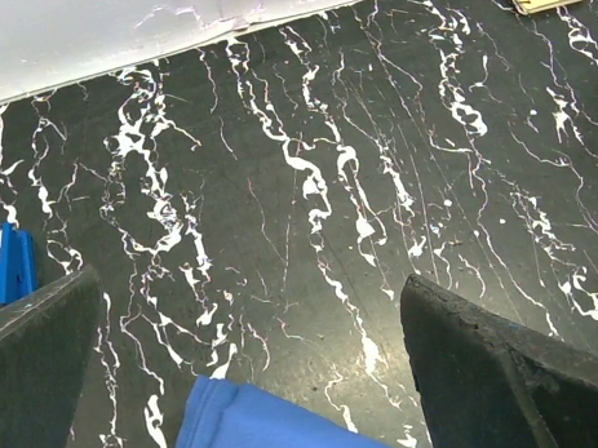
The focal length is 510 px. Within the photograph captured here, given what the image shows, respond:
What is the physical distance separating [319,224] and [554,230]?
204 mm

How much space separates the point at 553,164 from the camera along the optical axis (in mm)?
486

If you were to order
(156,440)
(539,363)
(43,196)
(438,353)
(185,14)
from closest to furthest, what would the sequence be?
1. (539,363)
2. (438,353)
3. (156,440)
4. (43,196)
5. (185,14)

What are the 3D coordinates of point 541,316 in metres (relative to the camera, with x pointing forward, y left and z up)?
(0.427, -0.196, -0.075)

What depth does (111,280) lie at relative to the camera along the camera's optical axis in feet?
1.40

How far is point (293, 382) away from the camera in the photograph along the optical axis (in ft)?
1.31

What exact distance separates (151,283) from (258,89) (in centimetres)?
22.4

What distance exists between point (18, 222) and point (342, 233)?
11.68 inches

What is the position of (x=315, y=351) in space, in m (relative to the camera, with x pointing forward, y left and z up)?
(0.409, -0.013, -0.102)

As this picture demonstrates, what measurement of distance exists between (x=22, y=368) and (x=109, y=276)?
34.9 cm

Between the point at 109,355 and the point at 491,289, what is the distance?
320 mm

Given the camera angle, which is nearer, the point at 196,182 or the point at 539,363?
the point at 539,363

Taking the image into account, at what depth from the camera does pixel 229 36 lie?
1.776 ft

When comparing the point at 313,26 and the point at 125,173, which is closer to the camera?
the point at 125,173

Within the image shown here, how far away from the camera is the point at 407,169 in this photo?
1.573 ft

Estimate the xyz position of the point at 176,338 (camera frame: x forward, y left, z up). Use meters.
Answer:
(0.409, 0.101, -0.094)

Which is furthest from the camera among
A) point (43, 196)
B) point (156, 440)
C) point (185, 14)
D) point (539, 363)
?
point (185, 14)

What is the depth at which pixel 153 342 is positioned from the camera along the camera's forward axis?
0.41 metres

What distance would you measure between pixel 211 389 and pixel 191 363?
0.196 ft

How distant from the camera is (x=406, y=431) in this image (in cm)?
38.7

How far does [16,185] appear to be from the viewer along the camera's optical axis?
460 mm

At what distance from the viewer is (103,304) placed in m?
0.42

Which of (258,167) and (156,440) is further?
(258,167)
